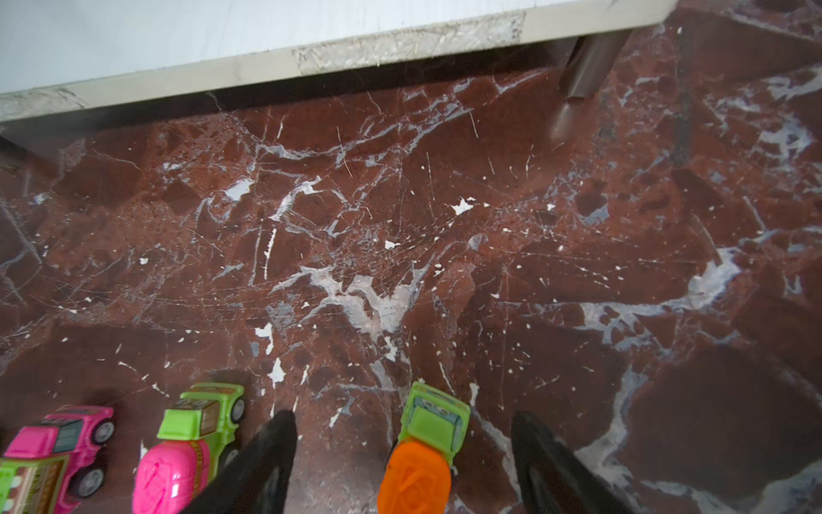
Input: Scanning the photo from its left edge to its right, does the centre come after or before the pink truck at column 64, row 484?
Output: after
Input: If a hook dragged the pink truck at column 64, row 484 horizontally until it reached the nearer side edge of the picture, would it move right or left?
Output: left
